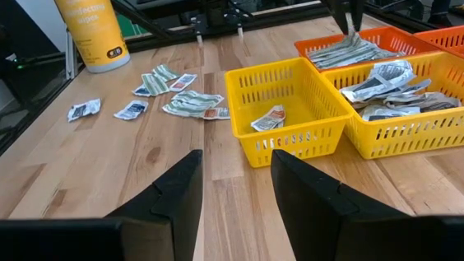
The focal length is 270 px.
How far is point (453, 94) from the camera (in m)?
0.303
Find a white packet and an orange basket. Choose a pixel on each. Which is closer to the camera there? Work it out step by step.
White packet: at (87, 109), depth ≈ 47.3 cm
Orange basket: at (392, 39), depth ≈ 39.9 cm
Comparison: 39.9 < 47.3
Answer: orange basket
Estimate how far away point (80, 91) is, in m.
0.559
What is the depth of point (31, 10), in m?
1.730
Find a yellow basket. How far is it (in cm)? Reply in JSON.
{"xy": [286, 83], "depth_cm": 38.0}
